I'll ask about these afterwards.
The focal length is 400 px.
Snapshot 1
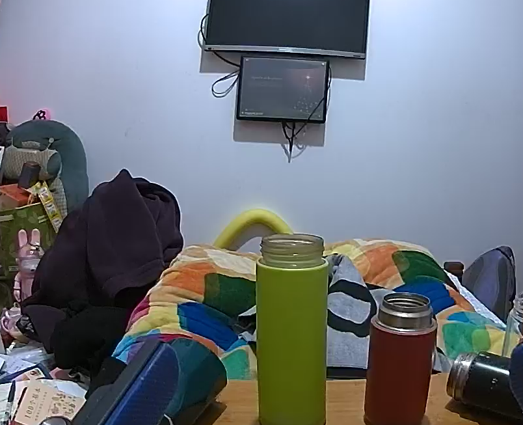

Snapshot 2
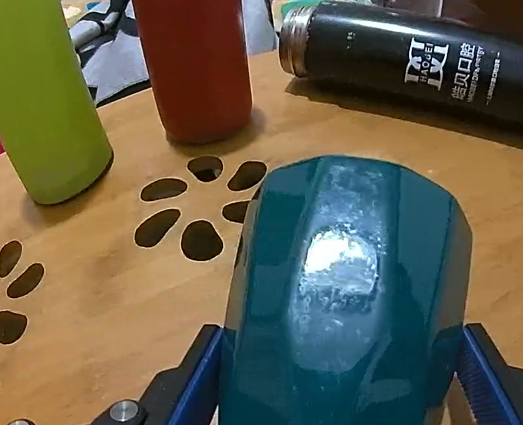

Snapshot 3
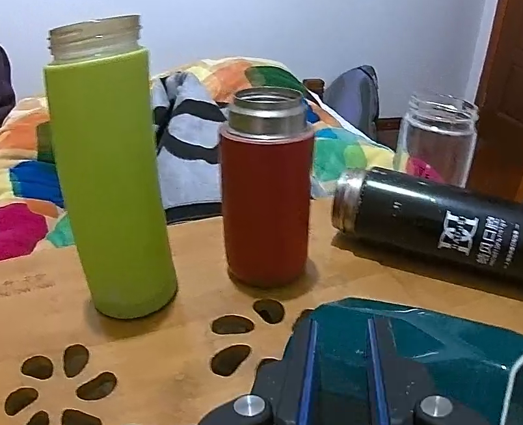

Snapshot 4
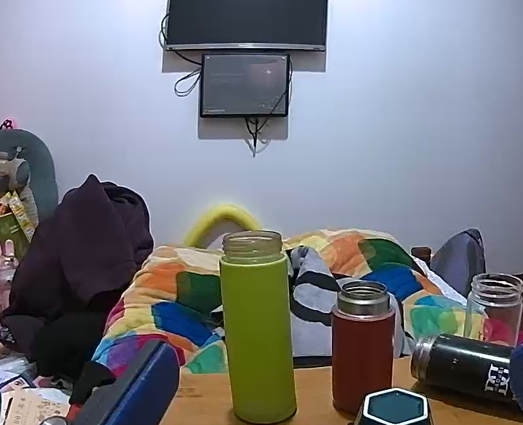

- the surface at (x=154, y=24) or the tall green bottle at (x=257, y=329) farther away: the surface at (x=154, y=24)
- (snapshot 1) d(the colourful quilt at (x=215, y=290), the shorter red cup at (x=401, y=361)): 636 millimetres
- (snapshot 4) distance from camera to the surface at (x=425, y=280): 948 millimetres
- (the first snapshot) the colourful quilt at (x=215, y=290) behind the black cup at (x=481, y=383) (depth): 588 millimetres
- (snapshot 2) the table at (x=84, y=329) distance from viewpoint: 166 millimetres
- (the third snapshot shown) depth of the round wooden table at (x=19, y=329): 239 millimetres
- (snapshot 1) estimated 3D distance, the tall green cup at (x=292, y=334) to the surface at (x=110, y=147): 1787 millimetres
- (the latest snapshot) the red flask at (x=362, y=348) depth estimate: 341 millimetres
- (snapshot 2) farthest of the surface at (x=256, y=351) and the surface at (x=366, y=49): the surface at (x=366, y=49)
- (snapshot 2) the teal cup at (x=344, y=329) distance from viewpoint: 85 millimetres
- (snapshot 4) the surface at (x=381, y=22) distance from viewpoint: 1782 millimetres
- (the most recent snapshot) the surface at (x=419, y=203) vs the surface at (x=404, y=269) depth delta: 987 millimetres
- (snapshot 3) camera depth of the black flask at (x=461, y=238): 260 millimetres
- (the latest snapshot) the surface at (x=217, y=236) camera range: 1924 millimetres
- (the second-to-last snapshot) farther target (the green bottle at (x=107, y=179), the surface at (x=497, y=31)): the surface at (x=497, y=31)
